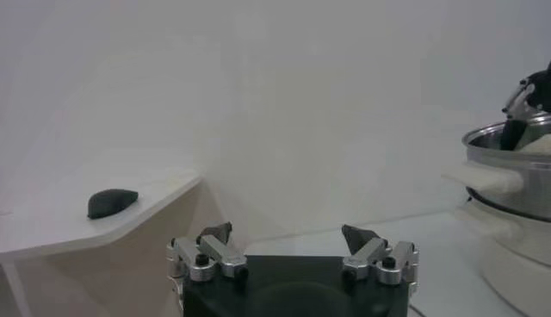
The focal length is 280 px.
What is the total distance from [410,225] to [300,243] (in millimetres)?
255

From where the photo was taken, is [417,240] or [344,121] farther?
[344,121]

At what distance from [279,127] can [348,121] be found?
15.9 cm

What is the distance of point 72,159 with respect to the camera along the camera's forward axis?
29.29 inches

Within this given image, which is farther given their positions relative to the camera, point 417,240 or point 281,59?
point 281,59

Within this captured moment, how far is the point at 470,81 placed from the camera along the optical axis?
1.968 ft

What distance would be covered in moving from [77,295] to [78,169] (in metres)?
0.42

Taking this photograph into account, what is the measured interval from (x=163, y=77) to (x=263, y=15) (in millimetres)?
273

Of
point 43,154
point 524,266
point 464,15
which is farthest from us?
point 43,154

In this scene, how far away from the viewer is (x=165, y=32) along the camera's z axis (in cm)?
64.7

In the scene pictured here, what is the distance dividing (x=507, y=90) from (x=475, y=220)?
395 mm

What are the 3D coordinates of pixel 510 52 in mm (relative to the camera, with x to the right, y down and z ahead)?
(482, -220, 579)

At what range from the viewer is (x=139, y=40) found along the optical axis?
0.66 m

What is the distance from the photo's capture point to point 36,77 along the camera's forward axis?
696 millimetres

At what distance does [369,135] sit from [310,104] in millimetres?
154

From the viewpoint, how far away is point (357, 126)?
649mm

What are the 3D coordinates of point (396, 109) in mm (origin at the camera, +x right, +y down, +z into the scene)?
(267, -111, 631)

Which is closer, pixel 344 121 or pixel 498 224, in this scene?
pixel 498 224

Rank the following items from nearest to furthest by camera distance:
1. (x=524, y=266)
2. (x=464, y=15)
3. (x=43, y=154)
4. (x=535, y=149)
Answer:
(x=524, y=266)
(x=535, y=149)
(x=464, y=15)
(x=43, y=154)

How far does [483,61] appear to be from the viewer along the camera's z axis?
589 mm

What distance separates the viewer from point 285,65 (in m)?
0.64

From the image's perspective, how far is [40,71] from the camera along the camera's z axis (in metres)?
0.69

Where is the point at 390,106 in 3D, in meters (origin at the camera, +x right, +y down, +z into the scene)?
(0.254, -0.119, 0.631)
